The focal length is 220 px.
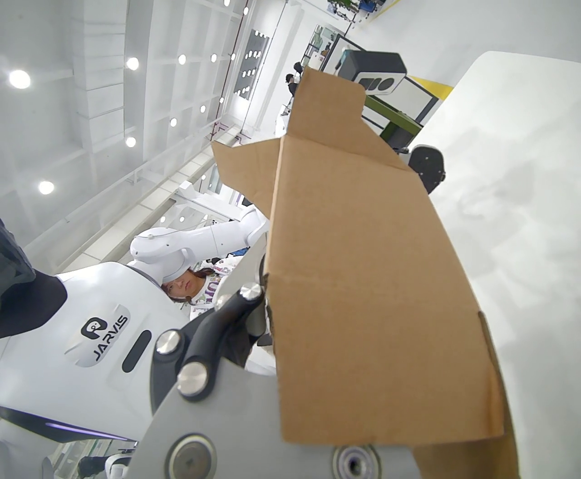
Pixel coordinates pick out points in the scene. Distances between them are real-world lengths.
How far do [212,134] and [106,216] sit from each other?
391.3 centimetres

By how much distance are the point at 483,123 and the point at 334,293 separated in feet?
1.567

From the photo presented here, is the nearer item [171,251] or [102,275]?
[102,275]

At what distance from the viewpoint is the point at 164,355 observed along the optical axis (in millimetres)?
64

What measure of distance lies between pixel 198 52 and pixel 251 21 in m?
2.038

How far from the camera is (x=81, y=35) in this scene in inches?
118.81

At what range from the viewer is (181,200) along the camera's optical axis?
225.44 inches

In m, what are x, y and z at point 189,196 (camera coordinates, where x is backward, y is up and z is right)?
(-5.683, 0.805, -2.483)

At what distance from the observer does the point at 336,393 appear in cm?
5.0

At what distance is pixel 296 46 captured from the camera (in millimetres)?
5545

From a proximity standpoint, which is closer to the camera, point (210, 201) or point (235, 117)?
point (210, 201)

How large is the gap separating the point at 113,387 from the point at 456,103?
813 millimetres

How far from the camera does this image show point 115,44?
11.716 ft

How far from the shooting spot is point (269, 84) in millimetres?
6134

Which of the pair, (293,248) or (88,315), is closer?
(293,248)

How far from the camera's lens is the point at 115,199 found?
477.1 centimetres

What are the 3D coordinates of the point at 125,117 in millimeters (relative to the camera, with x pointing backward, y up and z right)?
(-4594, 2422, -3486)
